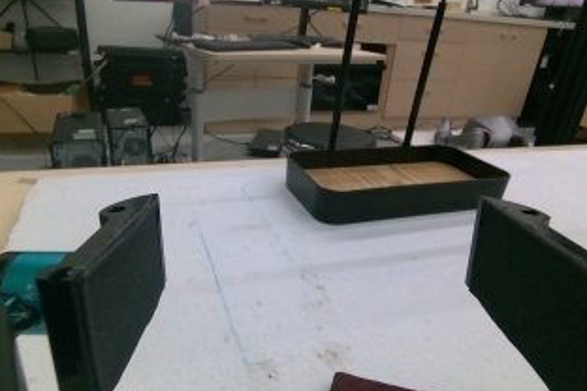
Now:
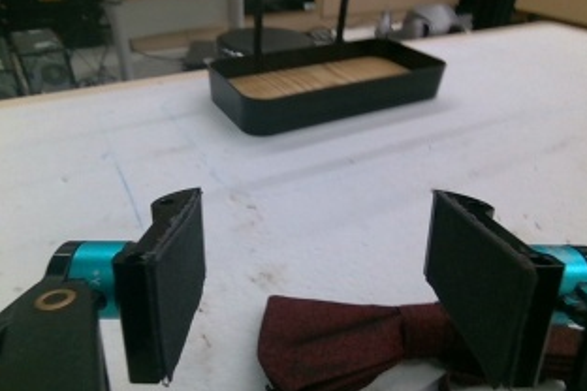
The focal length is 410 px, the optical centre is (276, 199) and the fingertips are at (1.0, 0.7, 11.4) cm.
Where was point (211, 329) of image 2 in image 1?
out of view
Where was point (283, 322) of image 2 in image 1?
out of view
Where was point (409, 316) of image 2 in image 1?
out of view
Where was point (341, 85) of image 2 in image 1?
[407, 185]
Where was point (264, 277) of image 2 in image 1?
[330, 354]
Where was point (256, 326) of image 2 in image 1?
out of view
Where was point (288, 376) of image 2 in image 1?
out of view
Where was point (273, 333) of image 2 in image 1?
out of view
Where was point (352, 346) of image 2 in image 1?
out of view
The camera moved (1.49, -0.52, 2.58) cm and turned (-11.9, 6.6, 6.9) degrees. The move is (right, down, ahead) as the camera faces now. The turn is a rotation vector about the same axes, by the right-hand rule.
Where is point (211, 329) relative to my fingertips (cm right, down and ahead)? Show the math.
Match in image 1: out of view, so can't triangulate
Depth ≈ 17.2 cm
Right of the camera = (x - centre x) × depth / focal length = (211 - 276) × 17.2 / 410 = -2.7 cm
Down from the camera = (y - centre y) × depth / focal length = (329 - 199) × 17.2 / 410 = 5.5 cm
From the fingertips = (right, down, depth) - fingertips = (-2.7, 5.5, 17.2) - (1.0, 0.7, 11.4) = (-3.7, 4.8, 5.8) cm
Would closing now pinch that exact spot? no
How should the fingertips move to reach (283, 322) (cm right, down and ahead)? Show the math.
Match in image 1: out of view, so can't triangulate
Depth ≈ 16.0 cm
Right of the camera = (x - centre x) × depth / focal length = (283 - 276) × 16.0 / 410 = 0.3 cm
Down from the camera = (y - centre y) × depth / focal length = (322 - 199) × 16.0 / 410 = 4.8 cm
From the fingertips = (right, down, depth) - fingertips = (0.3, 4.8, 16.0) - (1.0, 0.7, 11.4) = (-0.7, 4.1, 4.6) cm
Would closing now pinch that exact spot? no
